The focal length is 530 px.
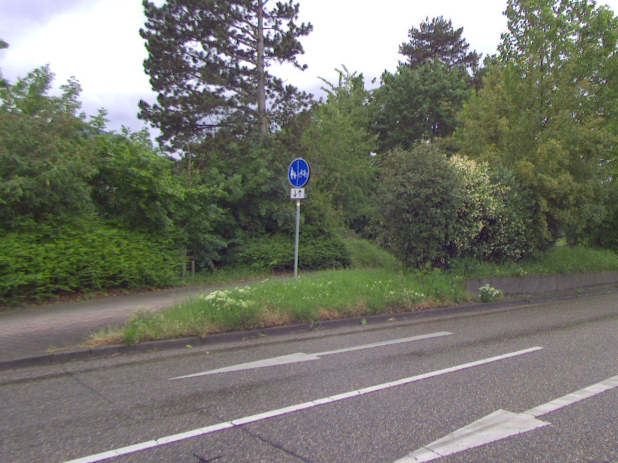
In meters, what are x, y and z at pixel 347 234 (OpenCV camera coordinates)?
(1.93, 0.15, 25.98)

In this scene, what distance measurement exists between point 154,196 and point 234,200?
880cm

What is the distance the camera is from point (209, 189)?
16044mm

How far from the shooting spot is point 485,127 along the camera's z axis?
1646 centimetres

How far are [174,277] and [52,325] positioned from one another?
624 cm

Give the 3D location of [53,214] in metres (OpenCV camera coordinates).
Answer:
(-5.67, -0.35, 12.50)

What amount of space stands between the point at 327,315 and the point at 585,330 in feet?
14.7

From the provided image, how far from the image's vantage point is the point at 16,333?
8.21 meters

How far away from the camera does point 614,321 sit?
31.1ft

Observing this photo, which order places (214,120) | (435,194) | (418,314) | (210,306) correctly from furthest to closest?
(214,120)
(435,194)
(418,314)
(210,306)

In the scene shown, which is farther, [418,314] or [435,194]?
[435,194]

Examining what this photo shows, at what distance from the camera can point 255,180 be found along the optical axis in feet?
64.5

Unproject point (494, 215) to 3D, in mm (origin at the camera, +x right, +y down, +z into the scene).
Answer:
(5027, -424, 13911)

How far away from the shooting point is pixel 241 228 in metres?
23.1

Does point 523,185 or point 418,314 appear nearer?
point 418,314

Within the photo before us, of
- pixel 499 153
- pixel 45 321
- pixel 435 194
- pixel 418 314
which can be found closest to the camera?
pixel 45 321

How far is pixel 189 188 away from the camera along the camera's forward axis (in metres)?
15.8

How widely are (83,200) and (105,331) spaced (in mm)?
5448

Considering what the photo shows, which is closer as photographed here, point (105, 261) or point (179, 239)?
point (105, 261)

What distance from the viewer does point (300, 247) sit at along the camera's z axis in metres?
20.4

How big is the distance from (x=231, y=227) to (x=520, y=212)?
34.1 feet

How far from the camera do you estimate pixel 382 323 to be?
31.8ft

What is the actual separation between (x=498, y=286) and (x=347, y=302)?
5.34 m
